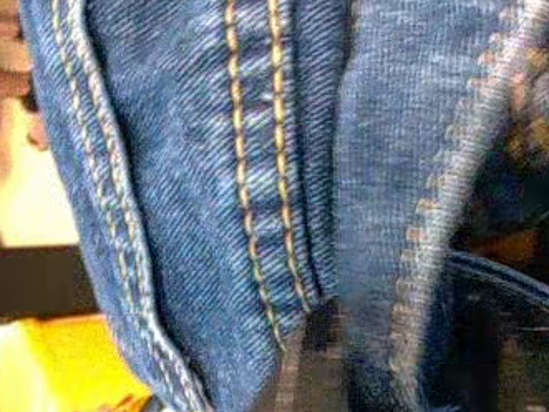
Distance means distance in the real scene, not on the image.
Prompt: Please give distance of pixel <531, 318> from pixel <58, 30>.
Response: 100 millimeters

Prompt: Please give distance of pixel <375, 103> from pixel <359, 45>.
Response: 12 millimeters

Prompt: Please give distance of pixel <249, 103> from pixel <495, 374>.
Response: 55 millimeters

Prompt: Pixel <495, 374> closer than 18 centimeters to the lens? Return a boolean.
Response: true

